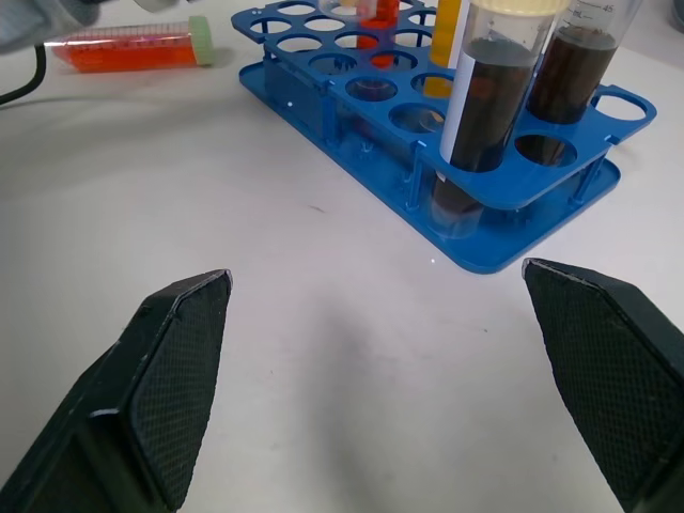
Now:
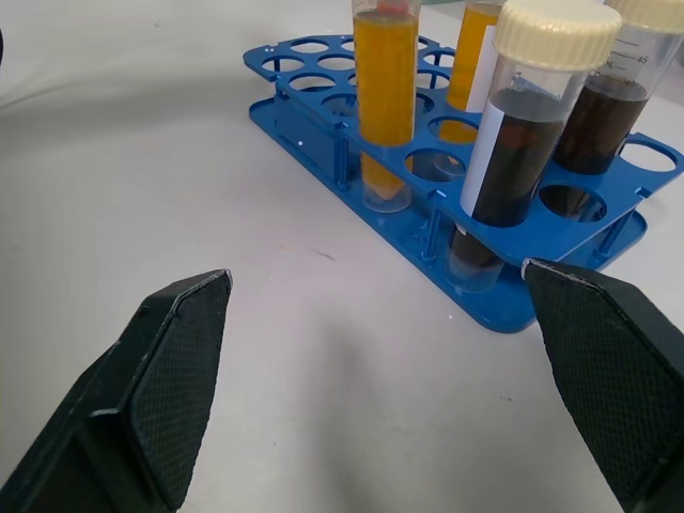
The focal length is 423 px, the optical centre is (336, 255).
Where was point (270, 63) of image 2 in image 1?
[258, 25]
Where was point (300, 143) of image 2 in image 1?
[290, 104]
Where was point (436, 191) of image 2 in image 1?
[417, 142]
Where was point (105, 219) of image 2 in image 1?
[105, 181]
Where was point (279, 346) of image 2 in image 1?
[275, 290]
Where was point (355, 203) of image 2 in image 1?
[343, 160]
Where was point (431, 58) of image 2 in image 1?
[416, 18]
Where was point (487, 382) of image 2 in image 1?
[466, 316]
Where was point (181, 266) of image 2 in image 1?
[180, 222]
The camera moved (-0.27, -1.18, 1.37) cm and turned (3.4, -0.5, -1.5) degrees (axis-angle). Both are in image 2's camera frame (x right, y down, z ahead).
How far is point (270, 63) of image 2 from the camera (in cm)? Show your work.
Same point in image 1: (258, 25)
Lens distortion: small
With the camera's turn undone = (258, 25) rotated by (-3.4, 0.5, 1.5) degrees = (270, 55)
Shift in y = 55 - 63 = -8 px, too small to triangulate
Depth ≈ 31.6 cm
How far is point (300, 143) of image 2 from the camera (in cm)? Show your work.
Same point in image 1: (290, 104)
Lens distortion: small
With the camera's turn undone = (290, 104) rotated by (-3.4, 0.5, 1.5) degrees = (298, 131)
Shift in y = 131 - 143 = -12 px
Pixels from centre = 131 - 255 = -124 px
Depth = (focal length * move down - pixels from centre * move ahead) / shift = (423 * (-1.18) - (-124) * 1.37) / (-12) = (-499.14 - (-169.88)) / (-12) = -329.26 / (-12) = 27.4 cm
